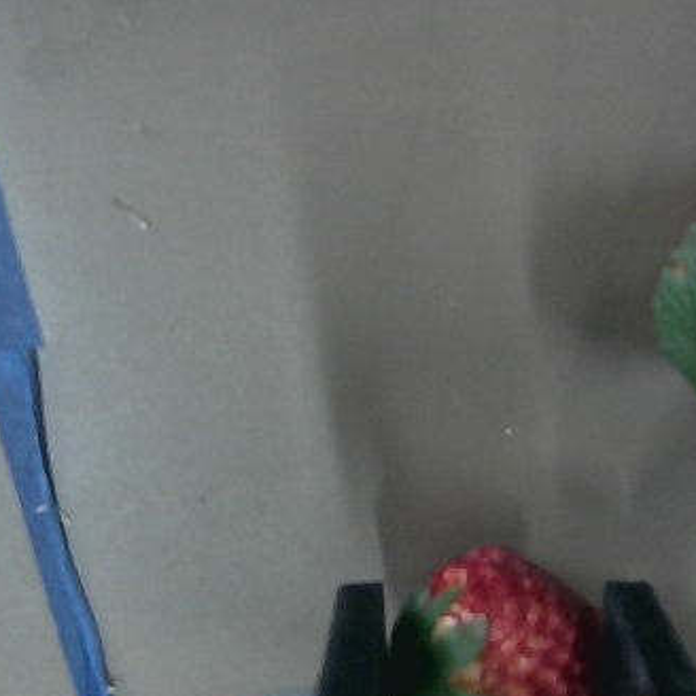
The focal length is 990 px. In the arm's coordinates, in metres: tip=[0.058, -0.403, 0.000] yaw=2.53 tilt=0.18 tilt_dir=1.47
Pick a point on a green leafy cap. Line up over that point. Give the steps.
Green leafy cap: pixel (425, 677)
Where the gripper would land: (493, 644)
Error right in the image: about -0.013 m
Error up in the image: about 0.006 m (measured in the arm's xy plane; from this camera angle, the point appears below the landing spot)
Image right, in the arm's axes = (cos(yaw), sin(yaw)) = (cos(2.53), sin(2.53)) = (-0.819, 0.574)
Image up, in the arm's axes = (-sin(yaw), cos(yaw)) = (-0.574, -0.819)
Move = error right * image right + error up * image up = -0.013 * (-0.819, 0.574) + 0.006 * (-0.574, -0.819) = (0.007, -0.012) m
Target = tip + move = (0.058, -0.403) + (0.007, -0.012) = (0.065, -0.415) m
Length of the move = sqrt(0.007^2 + (-0.012)^2) = 0.014 m
Lined up to begin with (within 0.02 m)? 0.014 < 0.02, so yes
